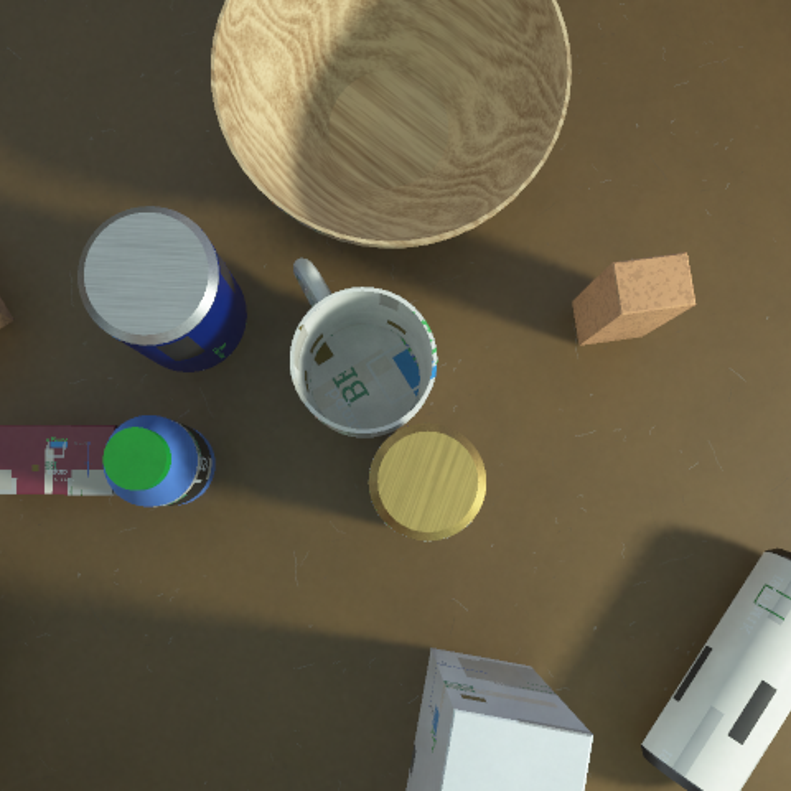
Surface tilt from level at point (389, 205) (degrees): 47°
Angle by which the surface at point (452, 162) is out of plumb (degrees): 46°
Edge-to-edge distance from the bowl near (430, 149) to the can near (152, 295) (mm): 36 millimeters
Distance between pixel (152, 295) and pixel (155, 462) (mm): 79 millimeters
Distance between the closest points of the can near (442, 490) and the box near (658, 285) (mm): 96 millimeters
